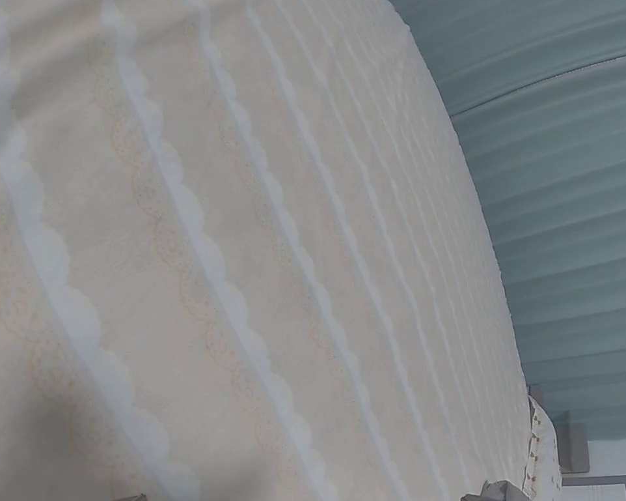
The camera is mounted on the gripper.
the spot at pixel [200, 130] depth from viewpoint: 21 cm
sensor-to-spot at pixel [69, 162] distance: 14 cm
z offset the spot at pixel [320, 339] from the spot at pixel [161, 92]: 4 cm
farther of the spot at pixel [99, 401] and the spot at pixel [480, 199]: the spot at pixel [480, 199]
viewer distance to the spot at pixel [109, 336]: 12 cm
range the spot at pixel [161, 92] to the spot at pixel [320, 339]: 19 cm
